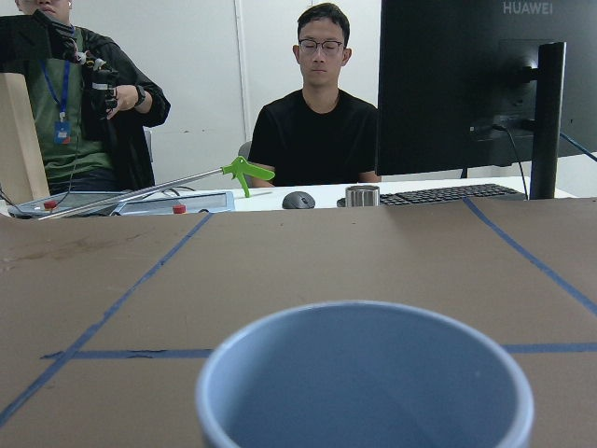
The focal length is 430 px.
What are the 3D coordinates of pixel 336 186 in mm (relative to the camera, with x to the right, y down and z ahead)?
(114, -113, 1341)

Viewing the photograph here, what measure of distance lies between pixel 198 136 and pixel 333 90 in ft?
4.195

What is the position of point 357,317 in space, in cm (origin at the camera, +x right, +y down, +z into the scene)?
(2.2, 3.7, 16.5)

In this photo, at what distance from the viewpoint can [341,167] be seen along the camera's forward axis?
153.2 cm

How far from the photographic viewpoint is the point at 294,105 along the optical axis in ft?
5.110

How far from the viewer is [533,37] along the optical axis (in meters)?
0.743

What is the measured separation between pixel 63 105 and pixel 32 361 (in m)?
1.568

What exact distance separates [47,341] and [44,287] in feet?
0.417

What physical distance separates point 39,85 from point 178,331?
1.637 meters

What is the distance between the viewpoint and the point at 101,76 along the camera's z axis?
1380mm

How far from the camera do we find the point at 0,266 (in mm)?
514

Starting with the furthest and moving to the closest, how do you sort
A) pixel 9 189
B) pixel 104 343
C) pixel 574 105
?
pixel 9 189 → pixel 574 105 → pixel 104 343

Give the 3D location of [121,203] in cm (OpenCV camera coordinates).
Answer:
(-46.2, -4.8, 112.1)

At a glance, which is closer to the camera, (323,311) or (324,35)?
(323,311)

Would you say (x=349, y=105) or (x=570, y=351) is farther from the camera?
(x=349, y=105)

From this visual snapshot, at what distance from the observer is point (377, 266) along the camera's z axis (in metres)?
0.452

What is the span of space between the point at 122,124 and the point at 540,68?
1.498 metres

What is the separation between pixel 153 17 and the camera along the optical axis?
243.2 cm

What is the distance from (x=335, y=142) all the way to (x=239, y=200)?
0.464 metres

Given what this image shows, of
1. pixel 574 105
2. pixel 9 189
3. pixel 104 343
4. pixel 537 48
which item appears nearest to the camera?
pixel 104 343

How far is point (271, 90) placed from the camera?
2.507m

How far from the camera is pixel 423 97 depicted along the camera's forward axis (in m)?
0.721

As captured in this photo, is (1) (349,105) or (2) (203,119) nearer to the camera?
(1) (349,105)
